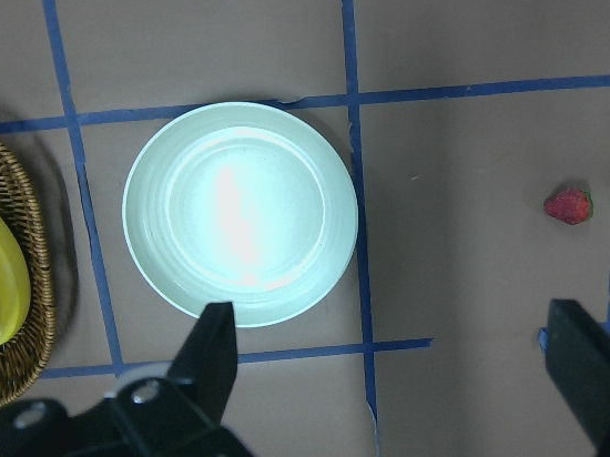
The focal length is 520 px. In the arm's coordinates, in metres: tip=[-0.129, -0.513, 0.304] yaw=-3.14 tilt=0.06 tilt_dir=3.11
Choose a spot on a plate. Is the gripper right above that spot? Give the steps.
Plate: at (239, 201)
Going straight down, the gripper lands at: (352, 162)
Gap right in the picture ≈ -0.100 m
Gap up in the picture ≈ -0.032 m
Picture right, in the arm's axes = (cos(yaw), sin(yaw)) = (cos(-3.14), sin(-3.14)) = (-1.000, -0.002)
Picture up, in the arm's axes = (-sin(yaw), cos(yaw)) = (0.002, -1.000)
Move = gap right × picture right + gap up × picture up = -0.100 × (-1.000, -0.002) + (-0.032) × (0.002, -1.000) = (0.100, 0.032) m
New position = tip + move = (-0.129, -0.513) + (0.100, 0.032) = (-0.029, -0.481) m
Length of the move = √(0.100² + 0.032²) = 0.105 m
Lined up (within 0.02 m)? 0.105 ≥ 0.02, so no
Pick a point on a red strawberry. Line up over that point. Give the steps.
Red strawberry: at (569, 206)
Going straight down, the gripper lands at: (352, 162)
Gap right in the picture ≈ 0.186 m
Gap up in the picture ≈ -0.040 m
Picture right, in the arm's axes = (cos(yaw), sin(yaw)) = (cos(-3.14), sin(-3.14)) = (-1.000, -0.002)
Picture up, in the arm's axes = (-sin(yaw), cos(yaw)) = (0.002, -1.000)
Move = gap right × picture right + gap up × picture up = 0.186 × (-1.000, -0.002) + (-0.040) × (0.002, -1.000) = (-0.186, 0.040) m
New position = tip + move = (-0.129, -0.513) + (-0.186, 0.040) = (-0.315, -0.473) m
Length of the move = √((-0.186)² + 0.040²) = 0.190 m
Lined up before the move (within 0.02 m)? 0.190 ≥ 0.02, so no
